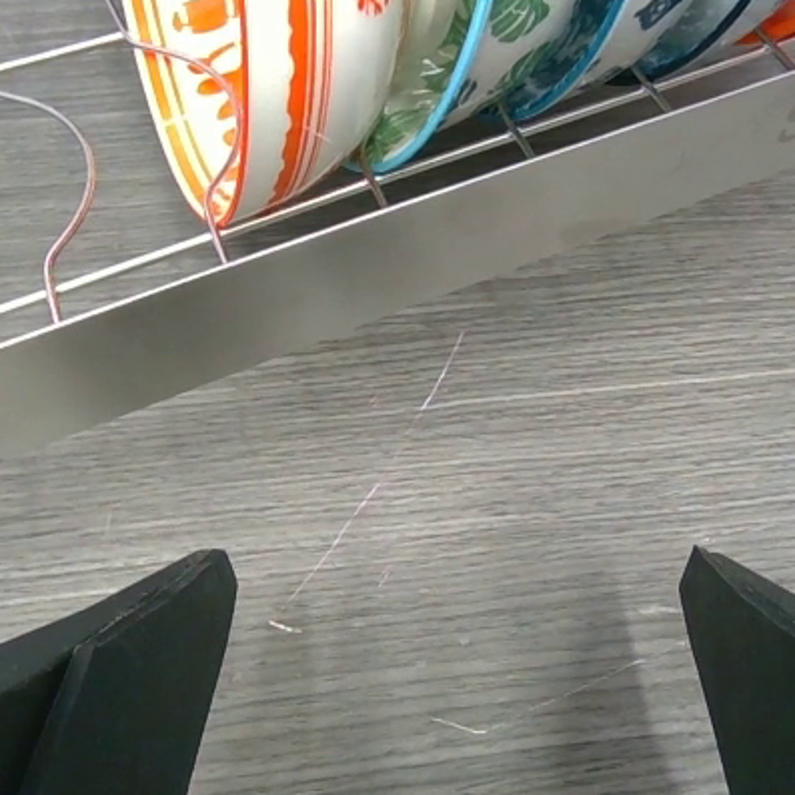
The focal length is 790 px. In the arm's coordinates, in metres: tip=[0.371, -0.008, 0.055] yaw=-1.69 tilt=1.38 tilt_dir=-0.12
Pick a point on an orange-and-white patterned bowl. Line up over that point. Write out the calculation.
Orange-and-white patterned bowl: at (305, 55)
Where the gripper would land: (454, 637)
Error right in the image ≈ -0.027 m
Error up in the image ≈ 0.076 m
Image right, in the arm's axes = (cos(yaw), sin(yaw)) = (cos(-1.69), sin(-1.69)) = (-0.119, -0.993)
Image up, in the arm's axes = (-sin(yaw), cos(yaw)) = (0.993, -0.119)
Move = error right × image right + error up × image up = -0.027 × (-0.119, -0.993) + 0.076 × (0.993, -0.119) = (0.079, 0.018) m
Target = tip + move = (0.371, -0.008) + (0.079, 0.018) = (0.450, 0.010) m
Distance to move = √(0.079² + 0.018²) = 0.081 m
Lined up already (within 0.02 m)? 0.081 ≥ 0.02, so no
